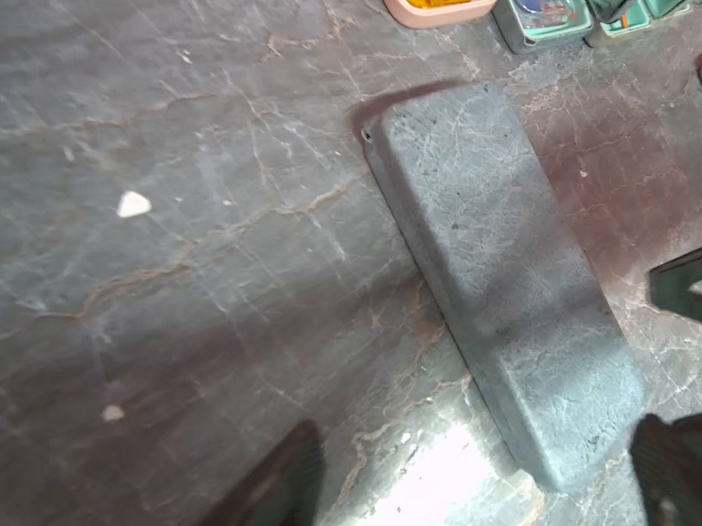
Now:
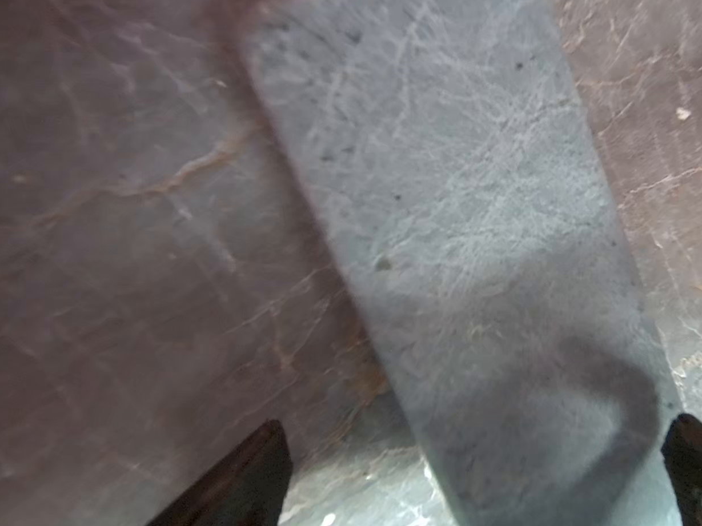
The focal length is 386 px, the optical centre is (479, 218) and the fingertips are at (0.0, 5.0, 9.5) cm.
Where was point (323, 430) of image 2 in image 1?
[400, 367]
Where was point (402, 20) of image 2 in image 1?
[453, 115]
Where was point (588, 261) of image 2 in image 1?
[551, 230]
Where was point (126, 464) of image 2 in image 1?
[276, 390]
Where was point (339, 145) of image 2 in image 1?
[430, 168]
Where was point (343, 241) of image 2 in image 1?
[434, 214]
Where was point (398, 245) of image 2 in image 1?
[461, 217]
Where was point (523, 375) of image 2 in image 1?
[528, 290]
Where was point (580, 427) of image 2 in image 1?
[562, 323]
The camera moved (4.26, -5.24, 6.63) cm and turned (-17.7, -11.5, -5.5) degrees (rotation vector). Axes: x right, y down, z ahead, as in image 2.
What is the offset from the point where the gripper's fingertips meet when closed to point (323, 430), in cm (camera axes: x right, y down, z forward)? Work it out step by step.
In image 1: (400, 367)
Lens distortion: small
Without the rotation = (400, 367) rotated by (17.7, 11.5, 5.5) degrees = (474, 235)
Parallax in y = 235 − 430 = -195 px
Pixels from centre = 235 − 218 = 17 px
Depth = (focal length × move down − pixels from centre × move ahead) / parallax = (386 × (-5.24) − 17 × 6.63) / (-195) = (-2022.64 − 112.71) / (-195) = -2135.35 / (-195) = 11.0 cm
Right of the camera ≈ -4.4 cm
Down from the camera ≈ 5.7 cm
From the fingertips = (right, down, depth) − fingertips = (-4.4, 5.7, 11.0) − (0.0, 5.0, 9.5) = (-4.4, 0.7, 1.5) cm
Would closing now pinch that exact spot? maybe
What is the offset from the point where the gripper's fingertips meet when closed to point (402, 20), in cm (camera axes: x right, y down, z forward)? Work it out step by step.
In image 1: (453, 115)
Lens distortion: small
Without the rotation = (453, 115) rotated by (17.7, 11.5, 5.5) degrees = (551, -30)
Parallax in x = 551 − 402 = 149 px
Pixels from centre = 551 − 479 = 72 px
Depth = (focal length × move right − pixels from centre × move ahead) / parallax = (386 × 4.26 − 72 × 6.63) / 149 = (1644.36 − 477.36) / 149 = 1167 / 149 = 7.8 cm
Right of the camera ≈ -1.5 cm
Down from the camera ≈ -3.7 cm
From the fingertips = (right, down, depth) − fingertips = (-1.5, -3.7, 7.8) − (0.0, 5.0, 9.5) = (-1.5, -8.7, -1.7) cm
Would closing now pinch that exact spot? no
